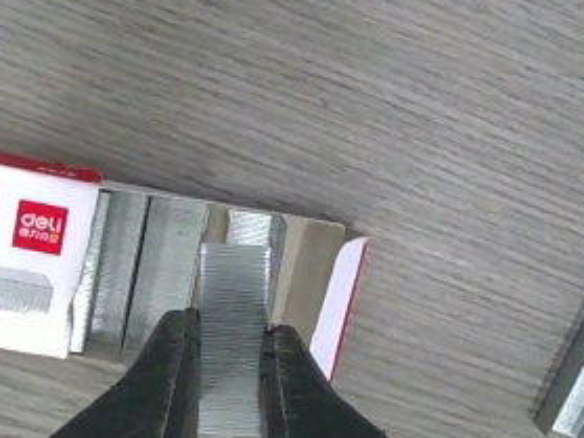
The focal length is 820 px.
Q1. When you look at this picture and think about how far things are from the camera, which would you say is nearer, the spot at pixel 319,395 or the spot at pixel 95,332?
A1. the spot at pixel 319,395

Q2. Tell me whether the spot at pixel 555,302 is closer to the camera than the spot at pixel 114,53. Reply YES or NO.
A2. NO

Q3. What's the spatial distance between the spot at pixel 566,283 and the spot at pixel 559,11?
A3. about 61 mm

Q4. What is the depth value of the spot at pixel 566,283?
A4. about 194 mm

